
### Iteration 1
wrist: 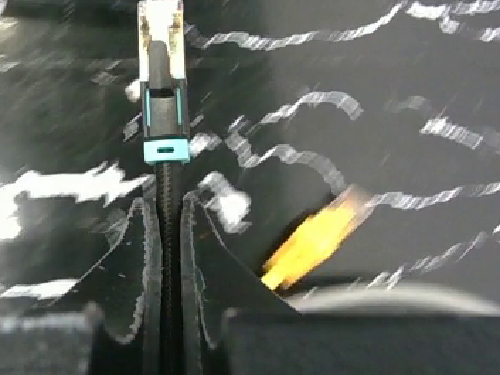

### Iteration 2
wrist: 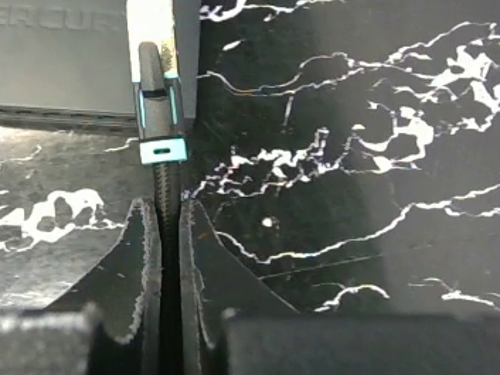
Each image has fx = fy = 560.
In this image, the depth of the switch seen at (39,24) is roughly 273 millimetres.
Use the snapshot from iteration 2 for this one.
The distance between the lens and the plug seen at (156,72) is 135 millimetres.
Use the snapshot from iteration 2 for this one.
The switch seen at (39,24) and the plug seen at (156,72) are 173 millimetres apart.
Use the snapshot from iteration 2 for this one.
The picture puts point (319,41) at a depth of 325 millimetres.
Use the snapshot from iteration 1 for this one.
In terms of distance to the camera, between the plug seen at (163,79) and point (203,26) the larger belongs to point (203,26).
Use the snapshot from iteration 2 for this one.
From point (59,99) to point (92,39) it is 37 millimetres.
